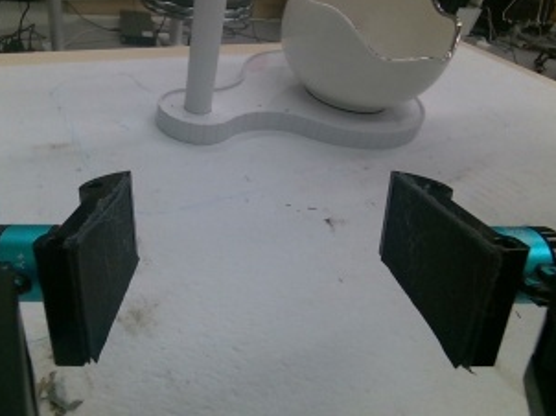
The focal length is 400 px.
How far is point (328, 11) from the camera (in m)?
0.273
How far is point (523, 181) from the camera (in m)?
0.316
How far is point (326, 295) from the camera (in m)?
0.196
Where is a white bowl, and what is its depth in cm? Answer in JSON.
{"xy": [369, 52], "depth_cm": 27.1}
